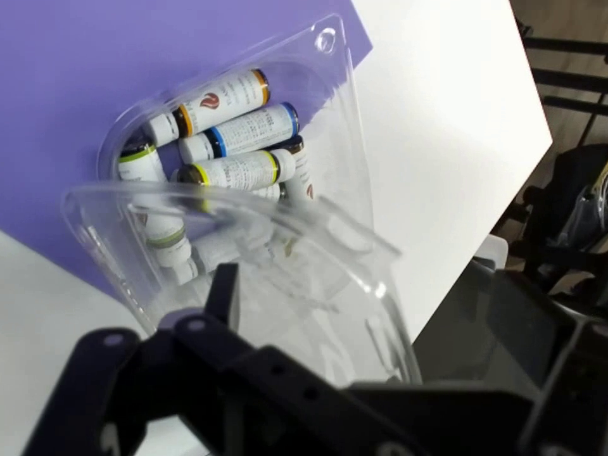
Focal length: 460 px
Find the distance between the spot at x=235, y=289 and the camera.
A: 138 mm
B: 79 mm
C: 239 mm
=> A
Find the distance between the spot at x=185, y=285 and the camera.
A: 300 mm
B: 151 mm
=> A
Find the distance between the spot at x=135, y=86 and the camera.
A: 160 mm
B: 654 mm
C: 256 mm
D: 409 mm
=> C
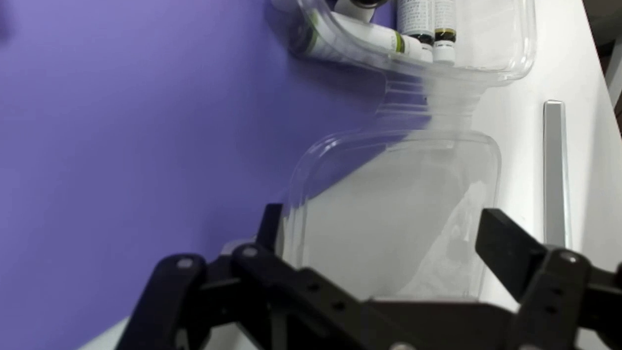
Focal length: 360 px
Find the distance between the spot at x=506, y=162 and the camera.
A: 596 mm
B: 324 mm
=> B
Find the distance between the lid at x=388, y=215 and the camera.
A: 110 mm
B: 52 mm
C: 234 mm
=> C
Find the distance between the bowl at x=486, y=35 and the camera.
A: 896 mm
B: 307 mm
C: 1532 mm
D: 524 mm
=> B
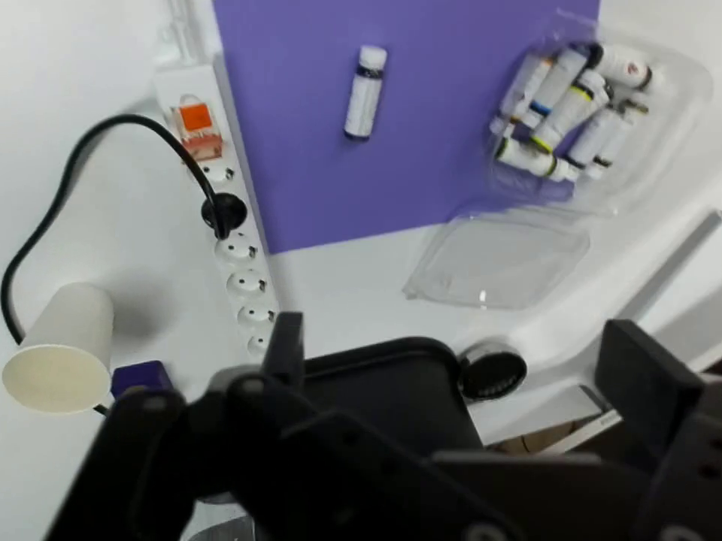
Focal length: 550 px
Find the distance between the purple mat at x=438, y=150 and the camera.
A: 374 mm
B: 534 mm
=> B
Find the distance between the spot at x=301, y=332 and the camera.
A: 296 mm
B: 147 mm
C: 209 mm
D: 419 mm
=> B
Find the distance between the worktop at x=348, y=293 and the camera.
A: 615 mm
B: 291 mm
=> A
